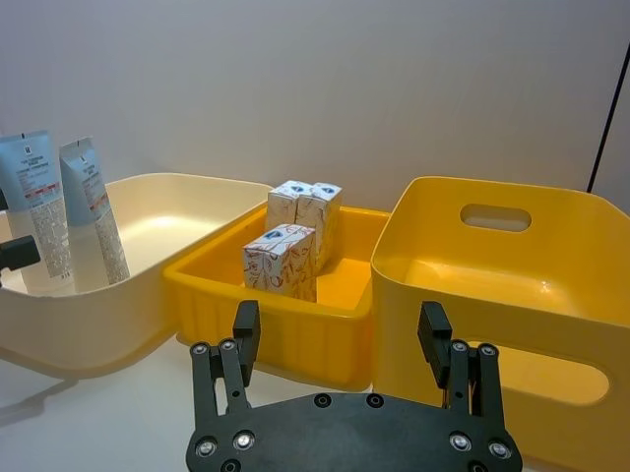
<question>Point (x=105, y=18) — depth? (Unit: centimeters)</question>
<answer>56.7 cm</answer>
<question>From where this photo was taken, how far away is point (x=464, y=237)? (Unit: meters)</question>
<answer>0.489 m</answer>
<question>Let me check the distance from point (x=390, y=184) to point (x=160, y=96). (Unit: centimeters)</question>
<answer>37.0 cm</answer>
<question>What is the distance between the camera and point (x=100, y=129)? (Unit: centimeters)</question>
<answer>64.7 cm</answer>
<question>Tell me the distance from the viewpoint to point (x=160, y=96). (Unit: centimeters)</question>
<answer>58.3 cm</answer>
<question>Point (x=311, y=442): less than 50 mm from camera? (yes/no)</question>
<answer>no</answer>
